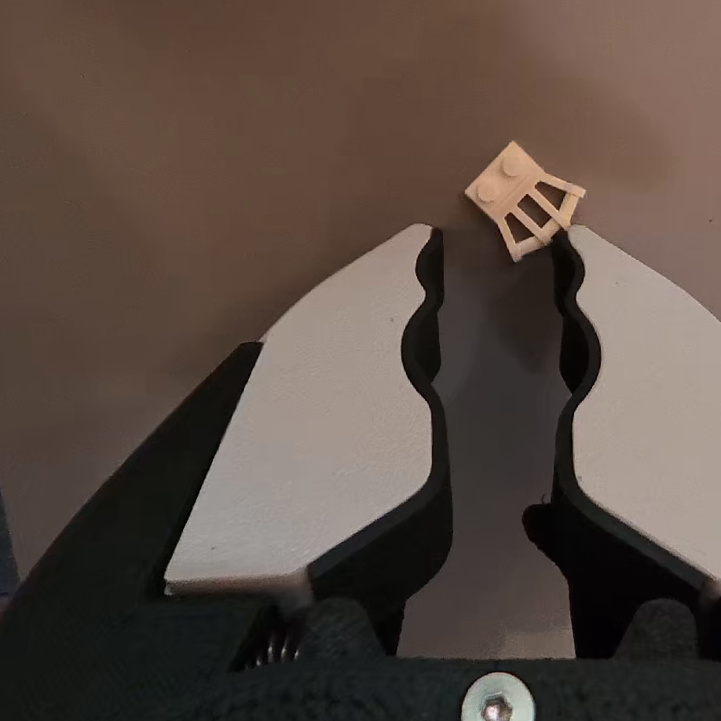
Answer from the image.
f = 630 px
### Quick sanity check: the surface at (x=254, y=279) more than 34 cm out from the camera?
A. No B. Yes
A. No

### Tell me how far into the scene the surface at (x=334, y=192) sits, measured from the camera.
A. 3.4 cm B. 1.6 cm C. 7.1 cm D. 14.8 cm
D. 14.8 cm

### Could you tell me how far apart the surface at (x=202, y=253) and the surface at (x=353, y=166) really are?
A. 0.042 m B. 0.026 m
A. 0.042 m

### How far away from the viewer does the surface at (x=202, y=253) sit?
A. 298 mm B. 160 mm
B. 160 mm

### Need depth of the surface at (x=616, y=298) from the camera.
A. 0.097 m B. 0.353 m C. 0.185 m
A. 0.097 m

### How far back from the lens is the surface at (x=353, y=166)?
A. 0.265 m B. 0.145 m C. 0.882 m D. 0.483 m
B. 0.145 m

